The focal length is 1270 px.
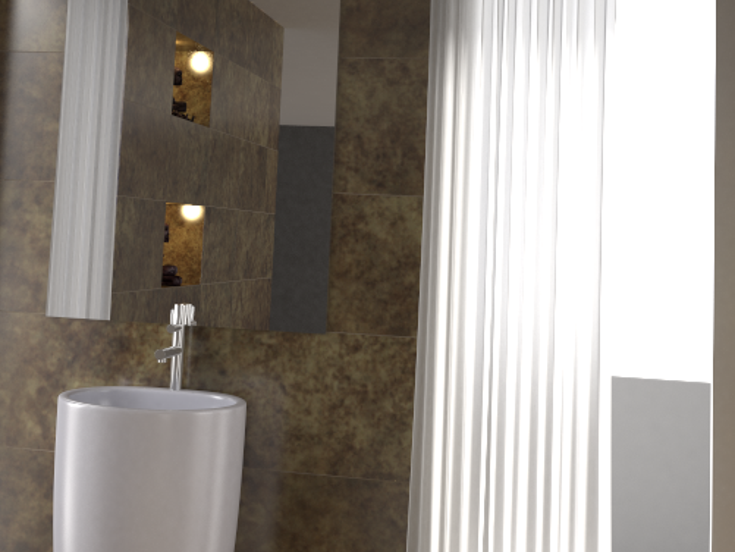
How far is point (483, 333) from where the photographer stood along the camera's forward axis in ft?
10.6

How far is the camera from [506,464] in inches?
128

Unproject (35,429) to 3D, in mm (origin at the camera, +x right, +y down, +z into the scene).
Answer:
(-888, 404, 3449)

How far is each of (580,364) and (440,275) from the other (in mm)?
402

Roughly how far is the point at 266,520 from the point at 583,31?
1.48m

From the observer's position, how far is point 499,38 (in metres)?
3.20

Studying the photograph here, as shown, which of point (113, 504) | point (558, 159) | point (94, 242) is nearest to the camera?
point (113, 504)

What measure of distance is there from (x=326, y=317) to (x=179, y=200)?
0.50m

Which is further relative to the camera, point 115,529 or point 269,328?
point 269,328

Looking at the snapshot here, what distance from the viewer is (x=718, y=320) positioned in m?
3.28

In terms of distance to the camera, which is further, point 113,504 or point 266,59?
point 266,59

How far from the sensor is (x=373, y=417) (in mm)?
3312

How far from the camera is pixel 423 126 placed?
3275mm

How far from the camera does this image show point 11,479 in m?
3.46

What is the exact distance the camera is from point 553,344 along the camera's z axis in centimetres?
320

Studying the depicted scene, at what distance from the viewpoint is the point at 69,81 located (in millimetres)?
3409

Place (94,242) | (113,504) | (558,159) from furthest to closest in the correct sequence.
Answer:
1. (94,242)
2. (558,159)
3. (113,504)

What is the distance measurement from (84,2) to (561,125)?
4.38 feet

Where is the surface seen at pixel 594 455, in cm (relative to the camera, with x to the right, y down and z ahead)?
(54, 42, 318)

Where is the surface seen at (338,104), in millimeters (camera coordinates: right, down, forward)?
(-77, -448, 3307)

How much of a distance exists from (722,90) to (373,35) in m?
0.90

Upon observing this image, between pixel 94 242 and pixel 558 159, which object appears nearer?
pixel 558 159

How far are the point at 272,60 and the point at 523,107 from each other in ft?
2.20
